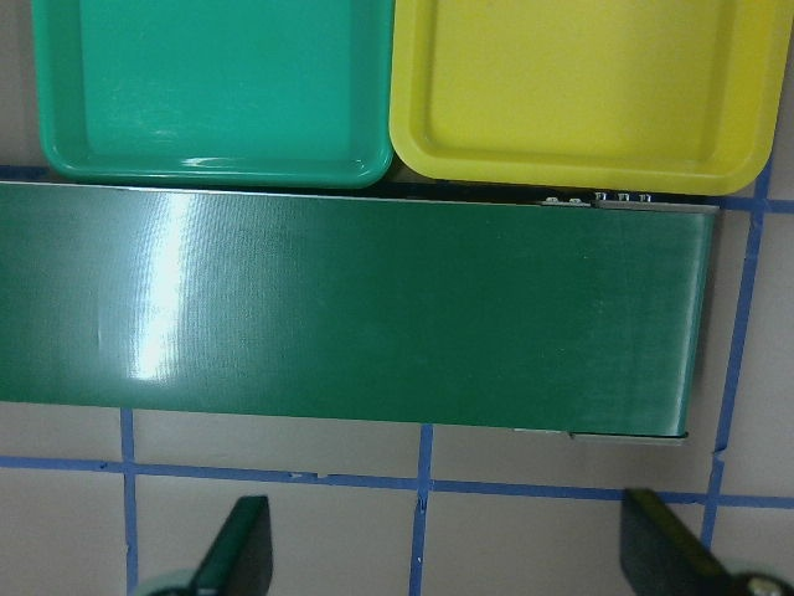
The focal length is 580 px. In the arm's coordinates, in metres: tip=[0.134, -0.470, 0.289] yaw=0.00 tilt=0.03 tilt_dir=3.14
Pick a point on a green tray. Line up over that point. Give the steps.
Green tray: at (180, 92)
Where the gripper would land: (427, 346)
Error right in the image ≈ -0.179 m
Error up in the image ≈ 0.182 m
Image right, in the arm's axes = (cos(yaw), sin(yaw)) = (cos(0.00), sin(0.00)) = (1.000, 0.000)
Image up, in the arm's axes = (-sin(yaw), cos(yaw)) = (0.000, 1.000)
Move = error right · image right + error up · image up = -0.179 · (1.000, 0.000) + 0.182 · (0.000, 1.000) = (-0.179, 0.182) m
Target = tip + move = (0.134, -0.470) + (-0.179, 0.182) = (-0.045, -0.288) m
Length of the move = √((-0.179)² + 0.182²) = 0.255 m
Lined up before moving (within 0.02 m)? 0.255 ≥ 0.02, so no
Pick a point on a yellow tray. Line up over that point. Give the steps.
Yellow tray: at (597, 93)
Where the gripper would land: (427, 346)
Error right in the image ≈ 0.126 m
Error up in the image ≈ 0.173 m
Image right, in the arm's axes = (cos(yaw), sin(yaw)) = (cos(0.00), sin(0.00)) = (1.000, 0.000)
Image up, in the arm's axes = (-sin(yaw), cos(yaw)) = (0.000, 1.000)
Move = error right · image right + error up · image up = 0.126 · (1.000, 0.000) + 0.173 · (0.000, 1.000) = (0.126, 0.173) m
Target = tip + move = (0.134, -0.470) + (0.126, 0.173) = (0.260, -0.297) m
Length of the move = √(0.126² + 0.173²) = 0.214 m
Lined up before moving (within 0.02 m)? 0.214 ≥ 0.02, so no
